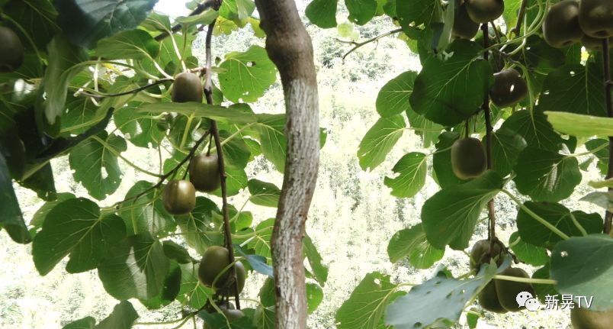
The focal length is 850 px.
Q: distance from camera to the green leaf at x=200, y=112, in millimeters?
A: approximately 1098 millimeters
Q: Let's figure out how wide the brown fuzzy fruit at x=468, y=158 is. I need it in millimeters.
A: approximately 49 millimeters
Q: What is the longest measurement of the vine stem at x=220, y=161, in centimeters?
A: approximately 42 centimeters
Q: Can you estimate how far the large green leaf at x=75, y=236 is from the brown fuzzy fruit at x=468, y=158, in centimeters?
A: approximately 59 centimeters
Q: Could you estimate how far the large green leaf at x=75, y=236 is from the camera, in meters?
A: approximately 1.25 meters
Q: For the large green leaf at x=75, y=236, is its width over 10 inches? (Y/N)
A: N
